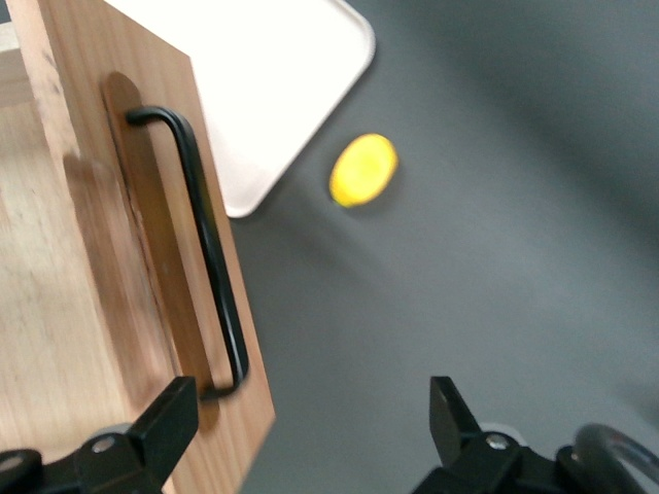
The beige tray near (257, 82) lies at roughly 45.4 centimeters from the camera.
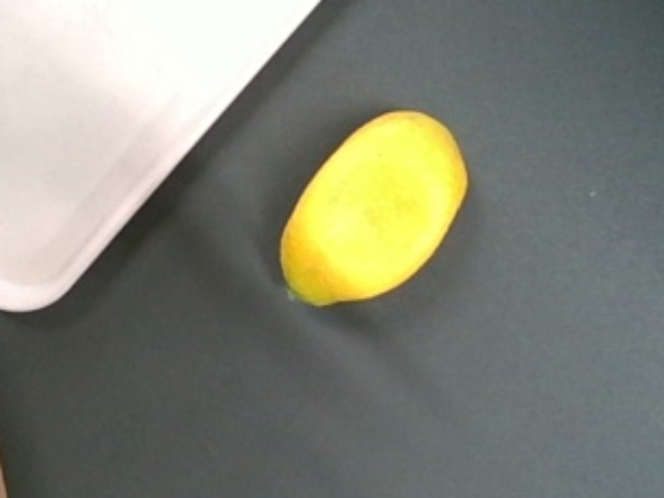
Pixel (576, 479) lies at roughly 36.5 centimeters from the camera.
